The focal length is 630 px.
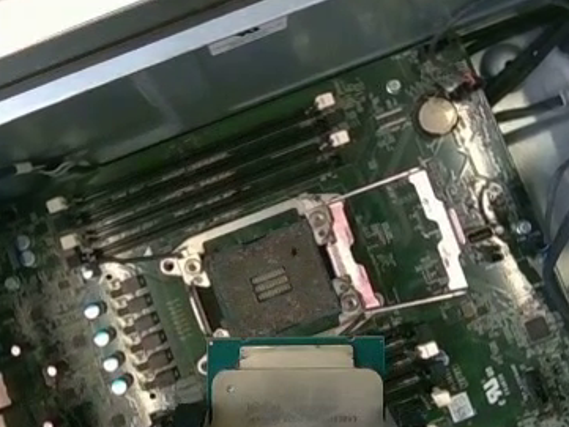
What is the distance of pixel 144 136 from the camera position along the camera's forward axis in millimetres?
322

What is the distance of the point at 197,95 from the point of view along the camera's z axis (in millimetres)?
277

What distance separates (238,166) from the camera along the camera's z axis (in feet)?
1.09

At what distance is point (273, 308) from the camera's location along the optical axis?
0.33 metres

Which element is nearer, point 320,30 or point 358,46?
point 320,30

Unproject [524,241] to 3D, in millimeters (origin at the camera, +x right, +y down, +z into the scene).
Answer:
(126, 15, 334)

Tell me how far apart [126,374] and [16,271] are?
8.0 centimetres

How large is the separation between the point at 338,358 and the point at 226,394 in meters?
0.03

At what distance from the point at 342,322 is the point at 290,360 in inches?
6.62

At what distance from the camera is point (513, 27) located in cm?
35.2

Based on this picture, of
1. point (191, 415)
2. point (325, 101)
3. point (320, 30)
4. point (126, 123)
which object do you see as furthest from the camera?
point (325, 101)

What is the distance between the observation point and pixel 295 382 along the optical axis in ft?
0.52

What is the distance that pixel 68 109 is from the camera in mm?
232

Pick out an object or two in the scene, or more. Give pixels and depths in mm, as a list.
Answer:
- cpu cover [440,235]: 332 mm

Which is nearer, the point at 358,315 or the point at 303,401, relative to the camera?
the point at 303,401

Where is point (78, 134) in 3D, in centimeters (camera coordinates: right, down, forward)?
(-9.2, -3.5, 27.5)

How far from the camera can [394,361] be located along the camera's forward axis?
32.7cm

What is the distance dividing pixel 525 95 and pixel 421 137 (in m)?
0.07
